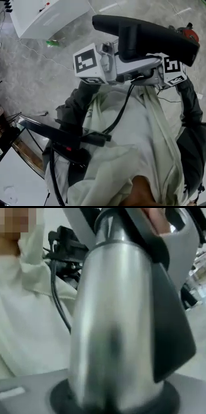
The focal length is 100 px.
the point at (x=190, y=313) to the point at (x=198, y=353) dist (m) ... 1.191
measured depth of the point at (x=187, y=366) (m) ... 0.800
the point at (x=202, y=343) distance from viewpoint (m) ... 0.872
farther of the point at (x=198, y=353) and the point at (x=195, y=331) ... point at (x=195, y=331)
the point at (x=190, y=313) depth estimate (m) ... 1.637
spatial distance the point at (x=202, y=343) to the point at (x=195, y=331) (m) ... 0.324
